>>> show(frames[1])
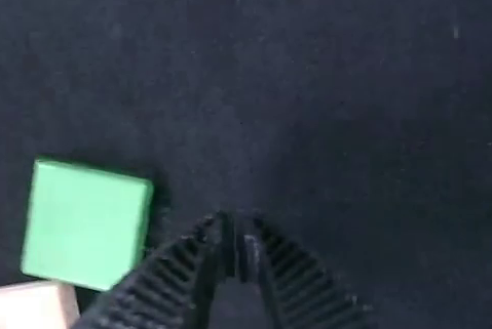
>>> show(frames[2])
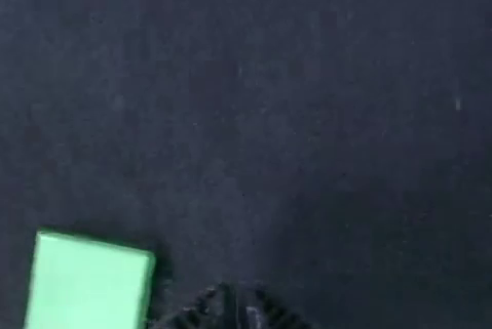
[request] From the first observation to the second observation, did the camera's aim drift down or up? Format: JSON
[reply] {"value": "up"}
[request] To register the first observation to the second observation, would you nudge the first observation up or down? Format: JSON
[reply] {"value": "down"}
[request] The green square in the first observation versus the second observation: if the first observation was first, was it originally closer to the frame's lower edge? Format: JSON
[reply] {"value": "no"}
